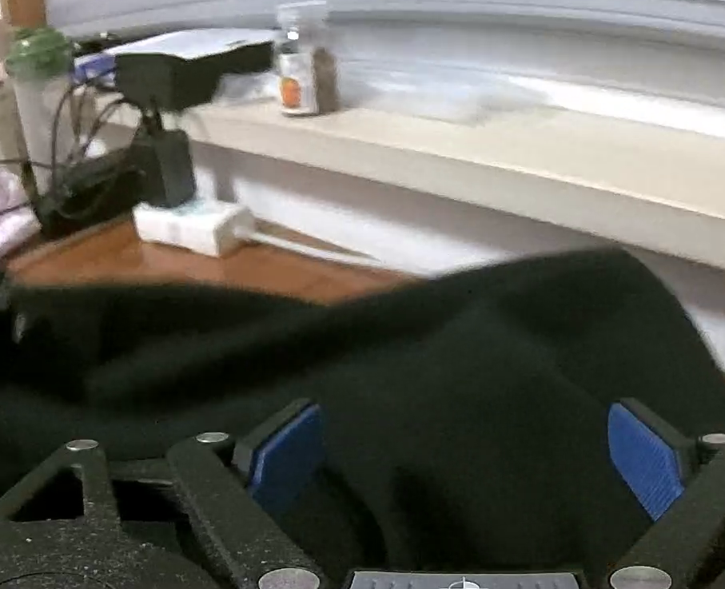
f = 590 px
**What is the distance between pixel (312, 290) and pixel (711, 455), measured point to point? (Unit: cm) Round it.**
35cm.

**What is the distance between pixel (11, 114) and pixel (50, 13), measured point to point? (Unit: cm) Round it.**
36cm.

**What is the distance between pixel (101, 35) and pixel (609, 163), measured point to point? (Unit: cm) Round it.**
74cm.

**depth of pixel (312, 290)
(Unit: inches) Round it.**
17in.

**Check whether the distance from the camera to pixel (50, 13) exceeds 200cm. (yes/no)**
No.

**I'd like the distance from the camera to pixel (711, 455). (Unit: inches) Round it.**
3in.

